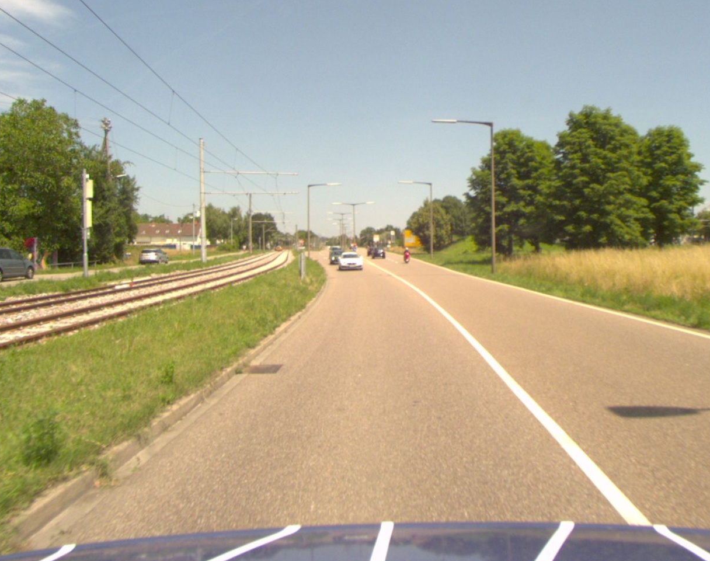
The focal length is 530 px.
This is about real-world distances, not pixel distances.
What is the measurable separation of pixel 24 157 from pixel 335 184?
3013 cm

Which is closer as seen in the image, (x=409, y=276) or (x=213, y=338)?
(x=213, y=338)

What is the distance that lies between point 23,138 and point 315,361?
36.2 meters

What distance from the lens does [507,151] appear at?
133 feet

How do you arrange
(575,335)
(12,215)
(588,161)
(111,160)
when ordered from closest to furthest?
(575,335) < (588,161) < (12,215) < (111,160)

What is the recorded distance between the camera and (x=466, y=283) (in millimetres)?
26754

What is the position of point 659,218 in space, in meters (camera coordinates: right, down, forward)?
(23.05, -4.69, 38.29)

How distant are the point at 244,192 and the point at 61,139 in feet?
43.4

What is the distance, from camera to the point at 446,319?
525 inches

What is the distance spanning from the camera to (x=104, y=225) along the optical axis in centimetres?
4246

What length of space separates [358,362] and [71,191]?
43056 millimetres

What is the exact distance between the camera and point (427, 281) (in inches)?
1140

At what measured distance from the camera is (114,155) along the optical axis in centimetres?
4264

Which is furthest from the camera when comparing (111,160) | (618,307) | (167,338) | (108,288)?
(111,160)

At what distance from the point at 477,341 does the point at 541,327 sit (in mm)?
2290

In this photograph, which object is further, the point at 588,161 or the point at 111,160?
the point at 111,160

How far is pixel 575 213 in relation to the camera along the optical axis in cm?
3496

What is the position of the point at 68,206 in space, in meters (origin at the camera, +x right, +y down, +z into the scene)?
(-20.38, -5.37, 39.51)

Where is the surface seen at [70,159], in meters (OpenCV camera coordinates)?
(-20.00, -8.71, 38.96)

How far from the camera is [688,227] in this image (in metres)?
36.2

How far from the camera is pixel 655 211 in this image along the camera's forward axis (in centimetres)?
3790

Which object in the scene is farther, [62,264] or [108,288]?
[62,264]

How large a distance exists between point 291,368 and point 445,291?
1472 centimetres
